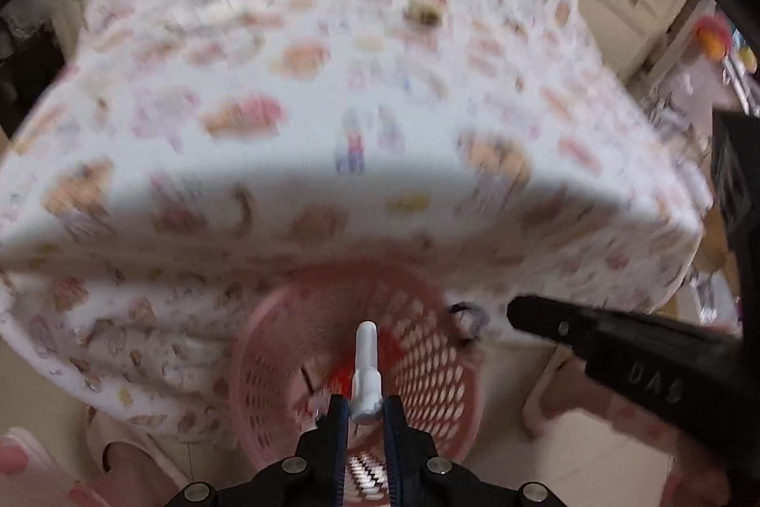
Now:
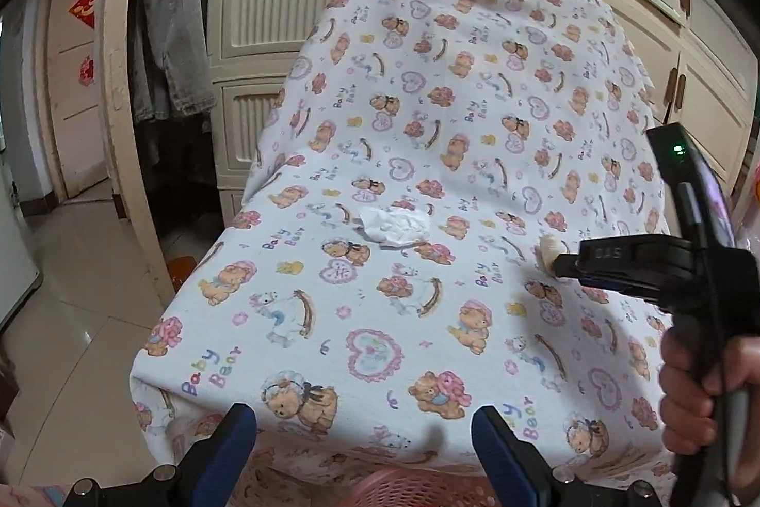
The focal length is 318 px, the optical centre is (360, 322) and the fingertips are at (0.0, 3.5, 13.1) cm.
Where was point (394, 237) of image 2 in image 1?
[211, 21]
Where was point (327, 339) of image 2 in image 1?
[118, 123]
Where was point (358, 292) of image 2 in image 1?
[162, 75]
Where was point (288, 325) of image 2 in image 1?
[84, 131]
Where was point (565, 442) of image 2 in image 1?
[454, 153]
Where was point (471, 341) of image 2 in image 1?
[299, 72]
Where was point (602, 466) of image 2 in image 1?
[535, 216]
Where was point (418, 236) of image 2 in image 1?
[239, 12]
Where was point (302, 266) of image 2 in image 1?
[110, 82]
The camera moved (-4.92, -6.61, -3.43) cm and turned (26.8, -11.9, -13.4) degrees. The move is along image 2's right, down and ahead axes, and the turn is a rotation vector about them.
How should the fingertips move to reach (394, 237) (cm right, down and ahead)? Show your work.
Match in image 1: (211, 21)
Lens distortion: too large to triangulate
Estimated depth ≈ 24.3 cm
Right of the camera ≈ 2.7 cm
Down from the camera ≈ -6.7 cm
Offset = (right, down, depth) - fingertips = (2.7, -6.7, 24.3) - (0.0, 3.5, 13.1) = (2.7, -10.2, 11.2) cm
Between the fingers? no
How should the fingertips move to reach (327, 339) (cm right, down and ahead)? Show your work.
Match in image 1: (118, 123)
Lens distortion: too large to triangulate
Estimated depth ≈ 17.9 cm
Right of the camera = (x - centre x) * depth / focal length = (327 - 360) * 17.9 / 318 = -1.9 cm
Down from the camera = (y - centre y) * depth / focal length = (339 - 322) * 17.9 / 318 = 1.0 cm
Offset = (right, down, depth) - fingertips = (-1.9, 1.0, 17.9) - (0.0, 3.5, 13.1) = (-1.9, -2.5, 4.8) cm
Between the fingers? no
